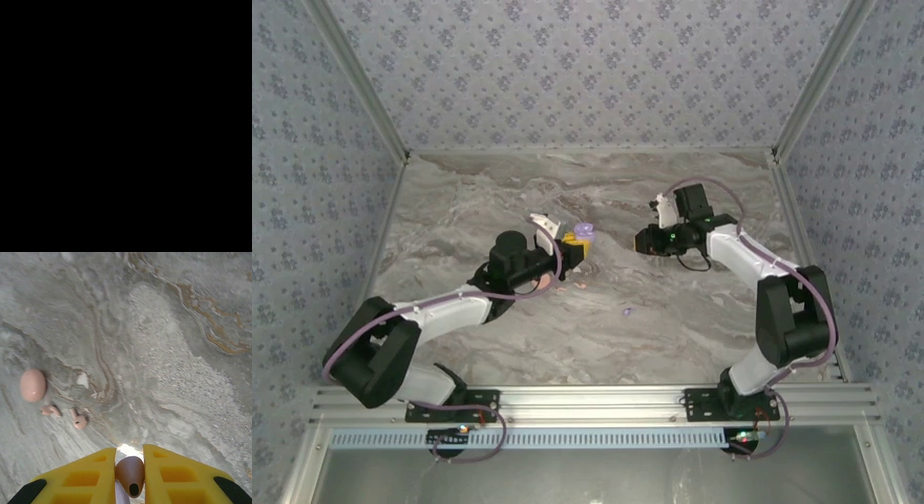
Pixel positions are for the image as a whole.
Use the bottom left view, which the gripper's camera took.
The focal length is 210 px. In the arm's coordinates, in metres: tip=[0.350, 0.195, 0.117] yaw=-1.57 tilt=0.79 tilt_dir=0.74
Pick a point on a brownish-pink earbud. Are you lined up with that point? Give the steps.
Brownish-pink earbud: at (130, 475)
Spot straight below the gripper: (129, 455)
Error right in the image ≈ 0.005 m
Error up in the image ≈ -0.006 m
Image right, in the arm's axes = (cos(yaw), sin(yaw)) = (cos(-1.57), sin(-1.57)) = (0.001, -1.000)
Image up, in the arm's axes = (-sin(yaw), cos(yaw)) = (1.000, 0.001)
Move = error right · image right + error up · image up = 0.005 · (0.001, -1.000) + (-0.006) · (1.000, 0.001) = (-0.006, -0.005) m
New position = tip + move = (0.350, 0.195) + (-0.006, -0.005) = (0.344, 0.190) m
Distance to move = √((-0.006)² + (-0.005)²) = 0.008 m
Lined up (within 0.02 m)? 0.008 < 0.02, so yes
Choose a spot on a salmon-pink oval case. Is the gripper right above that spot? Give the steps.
Salmon-pink oval case: at (32, 385)
Spot straight below the gripper: (129, 455)
Error right in the image ≈ -0.219 m
Error up in the image ≈ 0.044 m
Image right, in the arm's axes = (cos(yaw), sin(yaw)) = (cos(-1.57), sin(-1.57)) = (0.001, -1.000)
Image up, in the arm's axes = (-sin(yaw), cos(yaw)) = (1.000, 0.001)
Move = error right · image right + error up · image up = -0.219 · (0.001, -1.000) + 0.044 · (1.000, 0.001) = (0.044, 0.219) m
New position = tip + move = (0.350, 0.195) + (0.044, 0.219) = (0.394, 0.414) m
Distance to move = √(0.044² + 0.219²) = 0.223 m
Lined up (within 0.02 m)? 0.223 ≥ 0.02, so no
